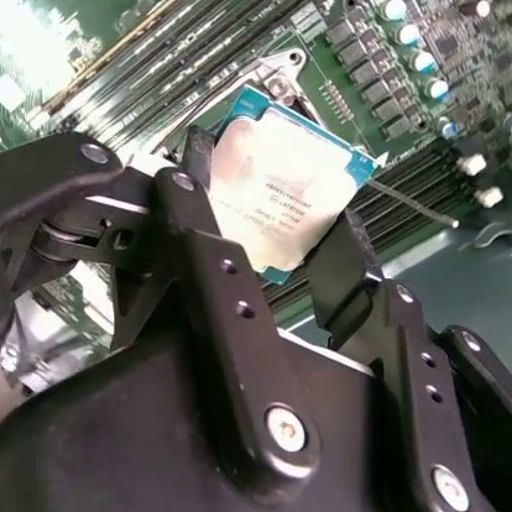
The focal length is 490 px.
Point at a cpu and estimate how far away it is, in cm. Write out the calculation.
Pixel: (283, 192)
Endpoints: (211, 154), (332, 225)
Apparent span = sqrt((332 - 211)^2 + (225 - 154)^2) = 140 px
Physical span: about 4.4 cm
Distance from the camera = focal length * physical span / apparent span = 490 * 4.4 / 140 = 15.4 cm
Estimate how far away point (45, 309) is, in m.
0.280
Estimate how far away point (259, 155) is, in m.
0.141
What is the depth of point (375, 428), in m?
0.082
